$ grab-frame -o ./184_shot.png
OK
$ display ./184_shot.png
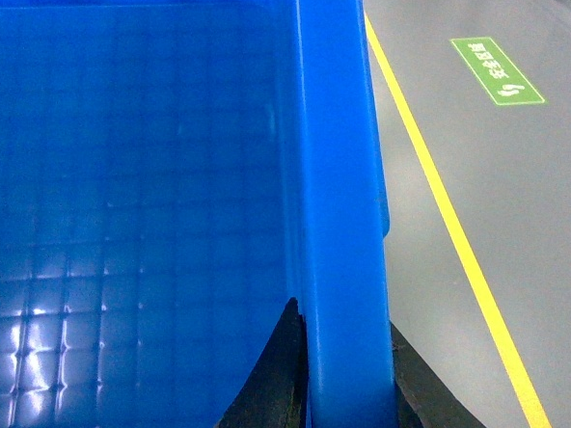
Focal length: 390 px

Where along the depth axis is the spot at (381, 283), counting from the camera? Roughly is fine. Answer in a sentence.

The spot at (381, 283) is at a depth of 7 cm.

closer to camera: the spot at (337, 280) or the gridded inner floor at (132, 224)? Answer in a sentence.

Of the spot at (337, 280) and the gridded inner floor at (132, 224), nearest the camera position is the spot at (337, 280).

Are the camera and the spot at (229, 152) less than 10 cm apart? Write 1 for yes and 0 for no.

0

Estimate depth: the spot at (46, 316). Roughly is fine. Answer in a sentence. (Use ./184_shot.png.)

The distance from the camera to the spot at (46, 316) comes out to 23 cm.

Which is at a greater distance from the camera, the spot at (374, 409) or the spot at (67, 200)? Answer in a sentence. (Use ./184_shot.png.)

Of the spot at (374, 409) and the spot at (67, 200), the one sitting further away is the spot at (67, 200).

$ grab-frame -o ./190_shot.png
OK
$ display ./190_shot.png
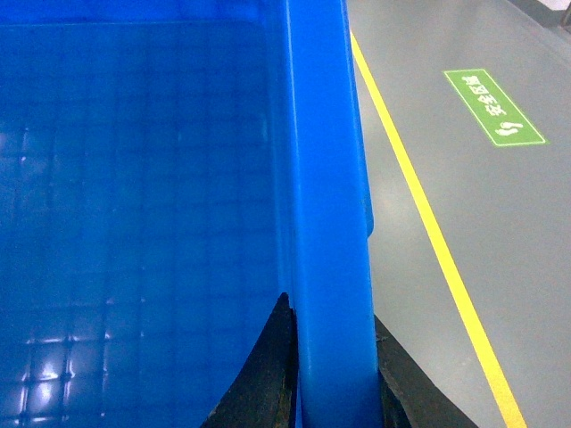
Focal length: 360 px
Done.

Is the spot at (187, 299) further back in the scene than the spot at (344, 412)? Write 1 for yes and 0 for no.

1

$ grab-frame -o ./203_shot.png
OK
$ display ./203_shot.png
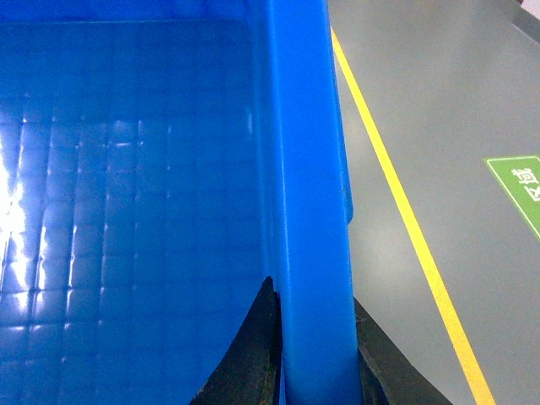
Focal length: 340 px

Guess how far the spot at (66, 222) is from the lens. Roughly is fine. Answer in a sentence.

Seen from the camera, the spot at (66, 222) lies at a depth of 24 cm.

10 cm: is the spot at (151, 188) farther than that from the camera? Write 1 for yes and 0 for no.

1

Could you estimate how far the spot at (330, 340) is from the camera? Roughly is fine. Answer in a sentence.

The estimated depth of the spot at (330, 340) from the camera is 7 cm.

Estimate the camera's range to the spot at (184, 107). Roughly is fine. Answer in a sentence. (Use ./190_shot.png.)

The camera sees the spot at (184, 107) at a depth of 26 cm.

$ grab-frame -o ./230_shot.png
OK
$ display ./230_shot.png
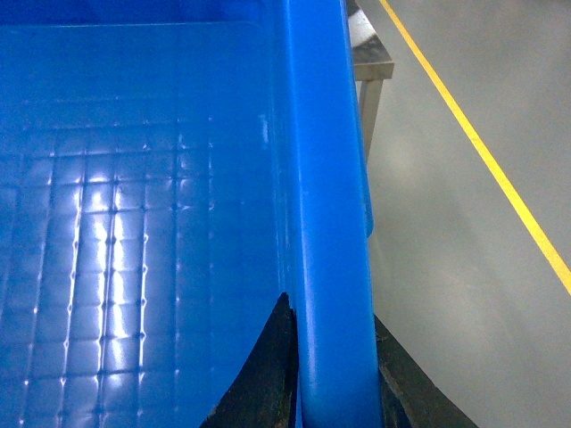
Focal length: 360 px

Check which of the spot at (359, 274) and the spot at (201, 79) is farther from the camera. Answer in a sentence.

Between the spot at (201, 79) and the spot at (359, 274), the one that lies farther from the camera is the spot at (201, 79).

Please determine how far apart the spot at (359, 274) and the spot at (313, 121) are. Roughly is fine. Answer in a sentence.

A string stretched from the spot at (359, 274) to the spot at (313, 121) would measure 4 cm.

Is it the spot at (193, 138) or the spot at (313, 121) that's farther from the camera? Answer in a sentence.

Depth comparison of the spot at (193, 138) and the spot at (313, 121): the farther is the spot at (193, 138).

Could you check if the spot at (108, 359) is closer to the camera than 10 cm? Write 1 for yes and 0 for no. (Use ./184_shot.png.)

0

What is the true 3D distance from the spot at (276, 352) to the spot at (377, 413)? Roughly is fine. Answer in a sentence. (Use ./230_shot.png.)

The vector from the spot at (276, 352) to the spot at (377, 413) has a length of 2 cm.

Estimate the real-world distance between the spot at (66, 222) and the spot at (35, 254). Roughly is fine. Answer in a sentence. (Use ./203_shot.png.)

The distance from the spot at (66, 222) to the spot at (35, 254) is 3 cm.

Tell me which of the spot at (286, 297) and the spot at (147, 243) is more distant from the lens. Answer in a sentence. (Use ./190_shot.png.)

Of the spot at (286, 297) and the spot at (147, 243), the one farther from the camera is the spot at (147, 243).

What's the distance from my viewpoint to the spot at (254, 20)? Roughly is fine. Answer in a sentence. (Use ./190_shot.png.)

From where the picture was taken, the spot at (254, 20) is about 27 cm away.

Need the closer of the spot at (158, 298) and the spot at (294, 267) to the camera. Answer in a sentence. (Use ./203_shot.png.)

Between the spot at (158, 298) and the spot at (294, 267), the one that comes first in depth is the spot at (294, 267).

